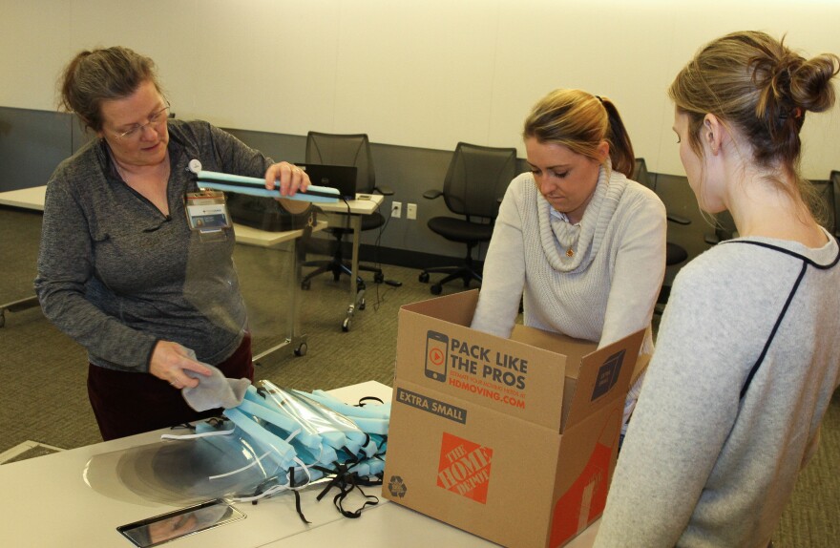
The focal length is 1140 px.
the eyeglasses @ <149, 124> depth (cm): 216
sensor-to-woman with eyeglasses @ <144, 244> distance (cm): 218
point <407, 363> distance to camera (cm): 192
camera range to the blonde woman @ <575, 229> (cm): 229
excess range of point <253, 413> relative to point <554, 423> (cm): 30
